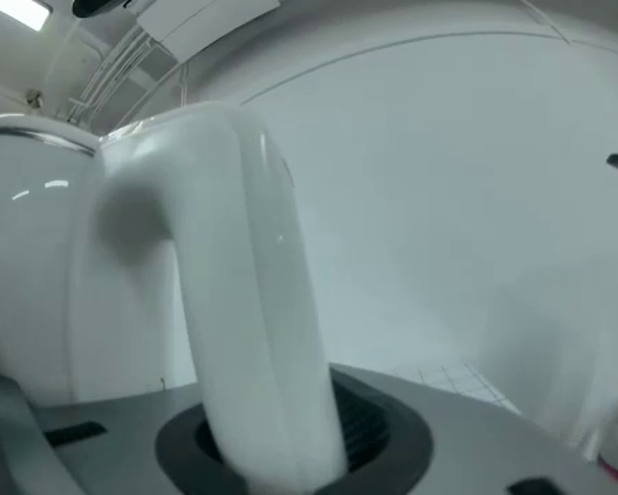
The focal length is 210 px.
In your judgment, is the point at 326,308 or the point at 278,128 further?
the point at 278,128

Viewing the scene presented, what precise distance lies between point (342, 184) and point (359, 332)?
512mm

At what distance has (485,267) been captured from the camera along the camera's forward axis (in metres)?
0.535

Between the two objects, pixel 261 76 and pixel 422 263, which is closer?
pixel 422 263

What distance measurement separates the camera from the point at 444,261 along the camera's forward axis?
582mm

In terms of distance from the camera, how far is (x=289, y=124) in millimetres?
876

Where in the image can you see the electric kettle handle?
(256, 299)

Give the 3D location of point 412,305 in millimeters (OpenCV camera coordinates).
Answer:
(322, 176, 591)

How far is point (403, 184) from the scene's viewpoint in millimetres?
668

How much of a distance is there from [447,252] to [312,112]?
78.3 cm

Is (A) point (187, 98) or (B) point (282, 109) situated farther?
(A) point (187, 98)

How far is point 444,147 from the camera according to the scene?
0.638 meters

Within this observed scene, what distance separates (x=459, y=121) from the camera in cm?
63.0

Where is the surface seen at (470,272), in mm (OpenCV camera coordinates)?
(496, 70, 548)

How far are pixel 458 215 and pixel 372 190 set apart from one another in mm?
292

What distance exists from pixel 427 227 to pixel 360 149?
376mm

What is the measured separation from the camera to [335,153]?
2.531ft

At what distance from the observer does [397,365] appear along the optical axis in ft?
1.877
